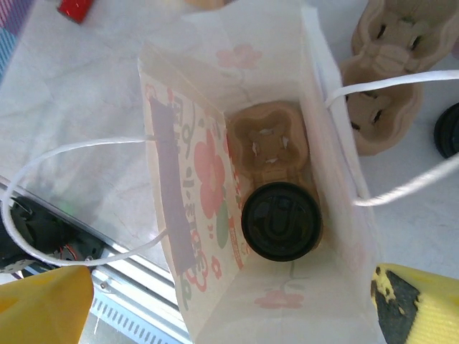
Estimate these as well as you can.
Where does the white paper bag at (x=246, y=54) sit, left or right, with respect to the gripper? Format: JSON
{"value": "right"}

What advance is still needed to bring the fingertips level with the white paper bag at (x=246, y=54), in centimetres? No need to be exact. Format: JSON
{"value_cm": 20}

